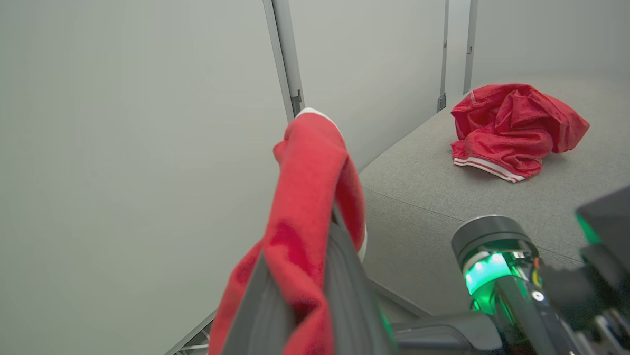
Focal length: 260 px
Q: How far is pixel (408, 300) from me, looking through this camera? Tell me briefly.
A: About 0.532 m from the camera.
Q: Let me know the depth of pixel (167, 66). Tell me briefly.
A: Estimated at 0.447 m.
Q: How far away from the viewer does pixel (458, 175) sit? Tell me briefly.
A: About 0.466 m from the camera.
